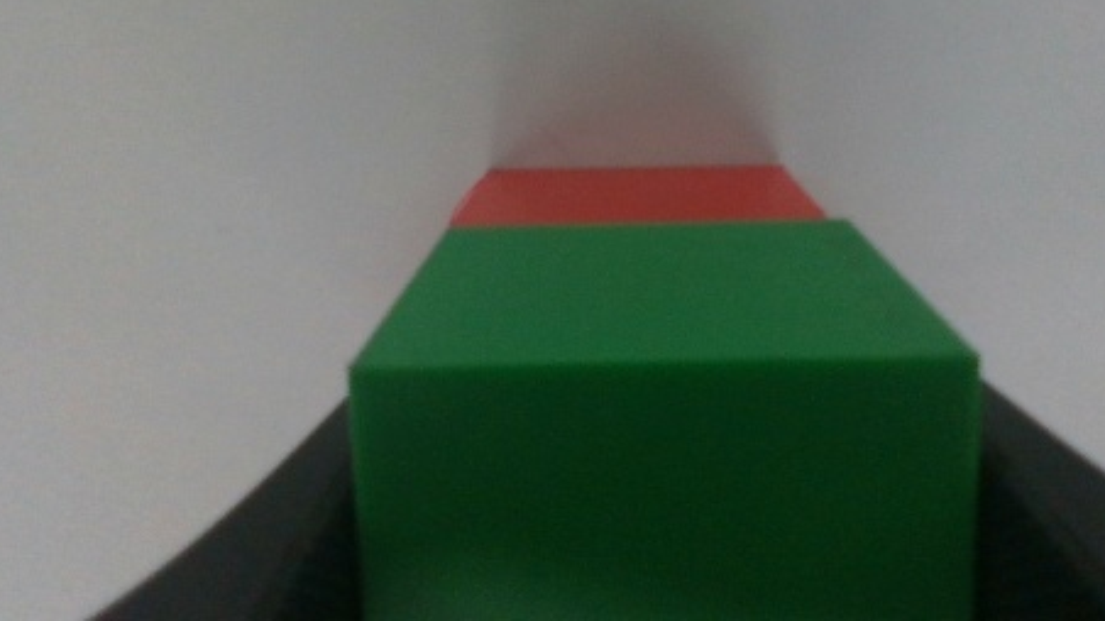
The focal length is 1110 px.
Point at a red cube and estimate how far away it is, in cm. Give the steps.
Pixel: (641, 199)
Endpoints: (465, 197), (805, 193)
Size in pixels = √((805 − 465)² + (197 − 193)²) = 340 px
Real size ≈ 5.2 cm
Depth = focal length × real size ÷ size in pixels = 1110 × 5.2 ÷ 340 = 17.0 cm
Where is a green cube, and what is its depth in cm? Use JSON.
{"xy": [666, 438], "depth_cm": 9.0}
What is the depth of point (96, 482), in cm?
18.4
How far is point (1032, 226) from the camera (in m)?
0.18
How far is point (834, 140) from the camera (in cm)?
17.9
